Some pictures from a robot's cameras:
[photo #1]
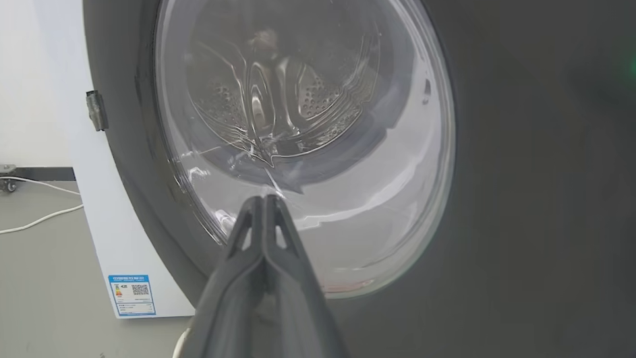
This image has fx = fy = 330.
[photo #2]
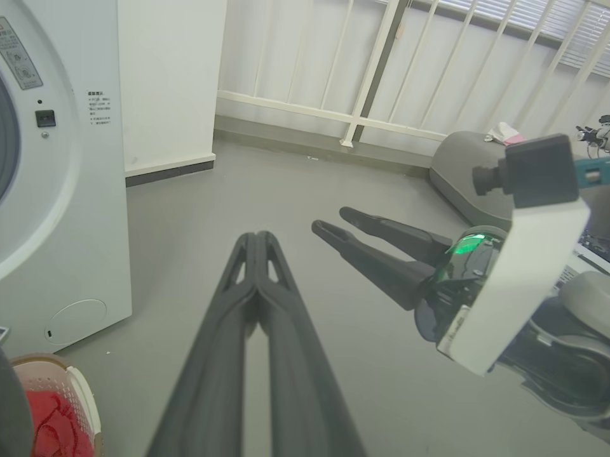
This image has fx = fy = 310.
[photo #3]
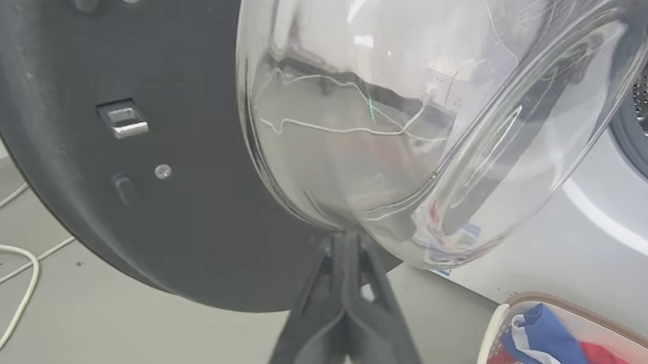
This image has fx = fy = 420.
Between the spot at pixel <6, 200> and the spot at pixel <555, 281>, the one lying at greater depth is the spot at pixel <6, 200>.
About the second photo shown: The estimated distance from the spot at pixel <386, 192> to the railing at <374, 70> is 0.69 metres.
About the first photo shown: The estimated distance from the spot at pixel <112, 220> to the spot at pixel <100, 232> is 0.03 metres.
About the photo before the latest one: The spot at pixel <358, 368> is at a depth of 0.76 metres.
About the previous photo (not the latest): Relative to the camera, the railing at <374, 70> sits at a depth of 1.73 metres.
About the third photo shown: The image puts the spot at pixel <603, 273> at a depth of 0.54 metres.
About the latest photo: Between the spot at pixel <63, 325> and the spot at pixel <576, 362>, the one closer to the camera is the spot at pixel <576, 362>.
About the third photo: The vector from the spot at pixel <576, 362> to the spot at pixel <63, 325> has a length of 0.74 metres.
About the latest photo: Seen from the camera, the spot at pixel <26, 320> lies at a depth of 0.64 metres.
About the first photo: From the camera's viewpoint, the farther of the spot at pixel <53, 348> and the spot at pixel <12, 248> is the spot at pixel <12, 248>.
